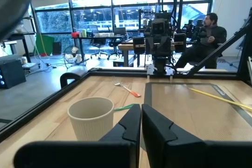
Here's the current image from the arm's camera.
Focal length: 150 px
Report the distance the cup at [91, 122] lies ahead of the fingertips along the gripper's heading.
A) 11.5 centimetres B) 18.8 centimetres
A) 11.5 centimetres
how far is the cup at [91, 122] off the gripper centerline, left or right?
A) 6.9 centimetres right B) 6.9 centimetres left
B) 6.9 centimetres left
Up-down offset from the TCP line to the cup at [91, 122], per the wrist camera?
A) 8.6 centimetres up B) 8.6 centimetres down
B) 8.6 centimetres down
